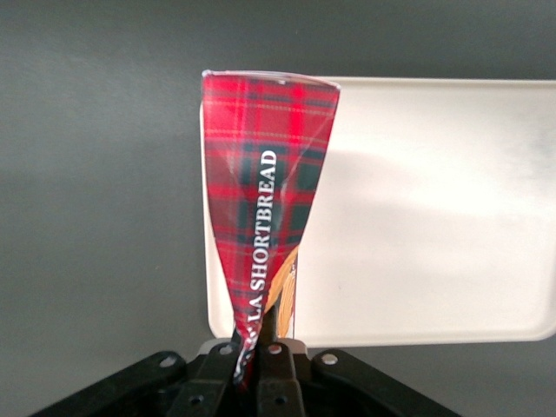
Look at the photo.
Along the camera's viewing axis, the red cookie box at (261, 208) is 105 millimetres out.
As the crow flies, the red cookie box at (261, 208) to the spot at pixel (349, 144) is 240 millimetres.
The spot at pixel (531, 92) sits 321 millimetres from the camera.
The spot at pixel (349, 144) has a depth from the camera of 325 millimetres.
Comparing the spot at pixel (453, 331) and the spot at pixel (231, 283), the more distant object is the spot at pixel (453, 331).
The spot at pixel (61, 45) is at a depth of 300 millimetres.
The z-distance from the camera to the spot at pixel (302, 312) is 349 millimetres.
